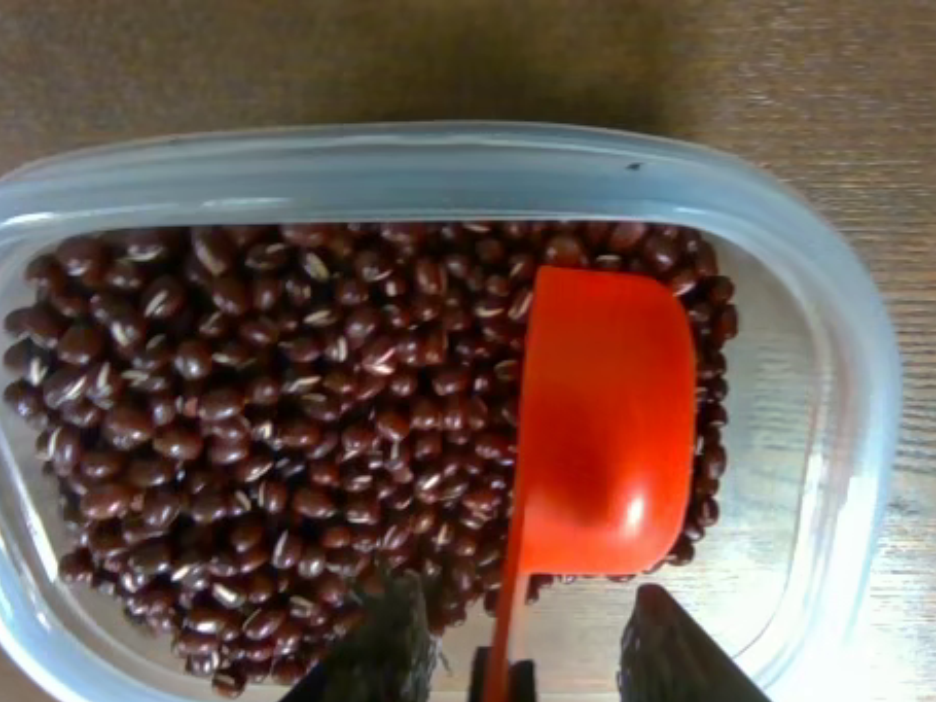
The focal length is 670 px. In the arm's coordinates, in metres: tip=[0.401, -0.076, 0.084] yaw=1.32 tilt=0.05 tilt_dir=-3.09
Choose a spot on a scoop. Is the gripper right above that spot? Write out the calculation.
Scoop: pixel (603, 476)
Spot straight below the gripper: (536, 542)
Offset right in the image ≈ 0.011 m
Offset up in the image ≈ 0.011 m
Image right, in the arm's axes = (cos(yaw), sin(yaw)) = (cos(1.32), sin(1.32)) = (0.248, 0.969)
Image up, in the arm's axes = (-sin(yaw), cos(yaw)) = (-0.969, 0.248)
Move = offset right × image right + offset up × image up = 0.011 × (0.248, 0.969) + 0.011 × (-0.969, 0.248) = (-0.008, 0.013) m
New position = tip + move = (0.401, -0.076) + (-0.008, 0.013) = (0.393, -0.063) m
Length of the move = √((-0.008)² + 0.013²) = 0.015 m
Lined up (within 0.02 m)? 0.015 < 0.02, so yes
